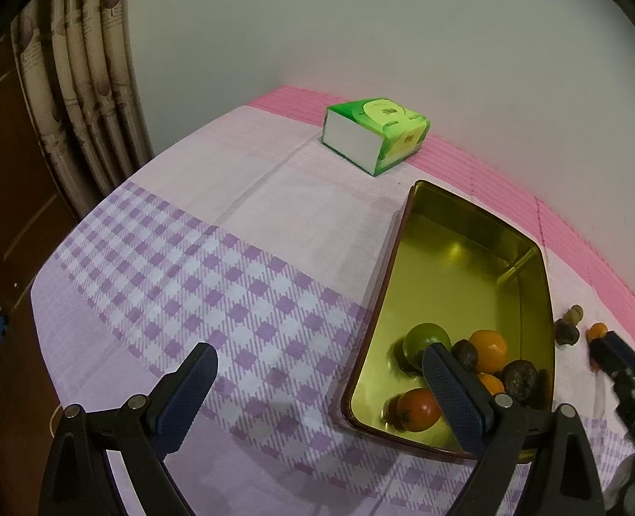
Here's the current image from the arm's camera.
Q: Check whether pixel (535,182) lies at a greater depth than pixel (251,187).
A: yes
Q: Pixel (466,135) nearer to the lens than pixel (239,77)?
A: yes
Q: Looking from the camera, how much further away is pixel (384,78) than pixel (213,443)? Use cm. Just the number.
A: 26.1
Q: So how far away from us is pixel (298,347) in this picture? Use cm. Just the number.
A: 18.9
